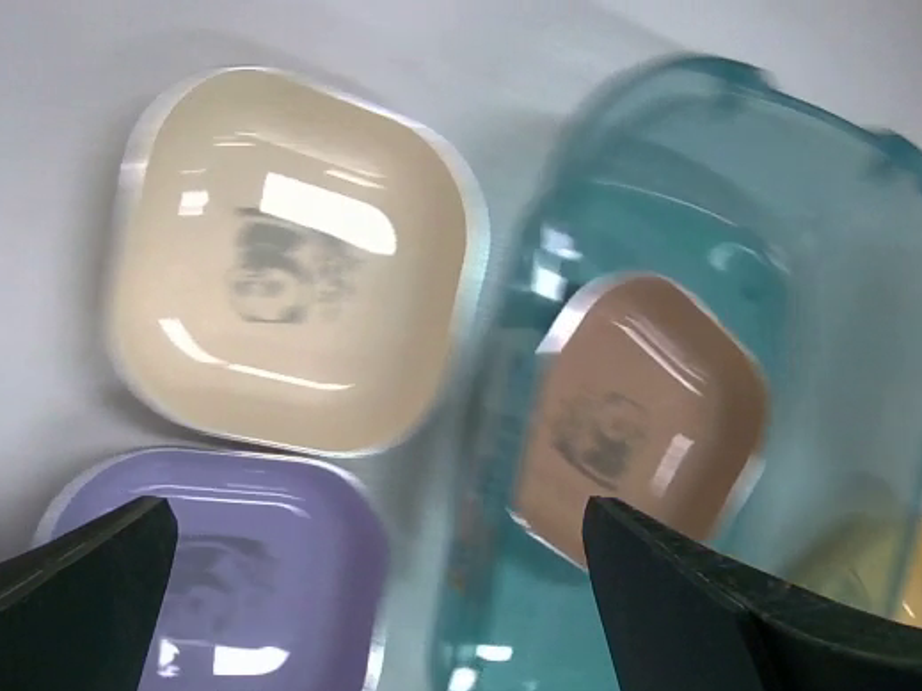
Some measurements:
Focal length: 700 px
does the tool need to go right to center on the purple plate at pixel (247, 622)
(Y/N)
N
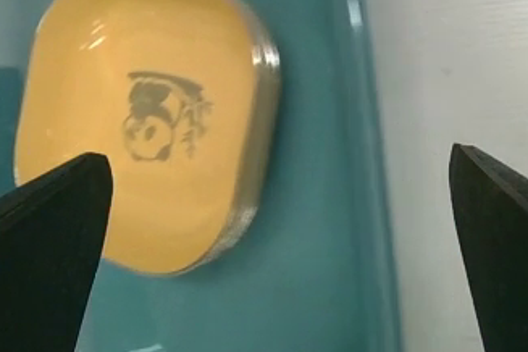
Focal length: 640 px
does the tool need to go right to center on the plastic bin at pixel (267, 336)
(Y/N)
N
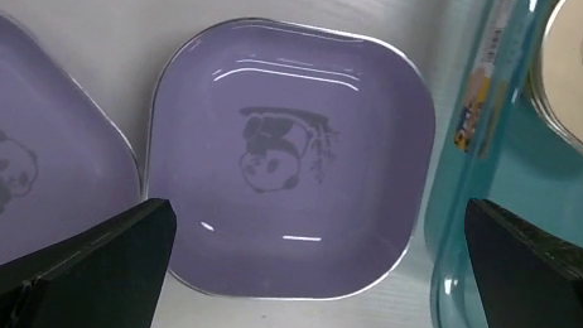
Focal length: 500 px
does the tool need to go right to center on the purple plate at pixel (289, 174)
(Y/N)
N
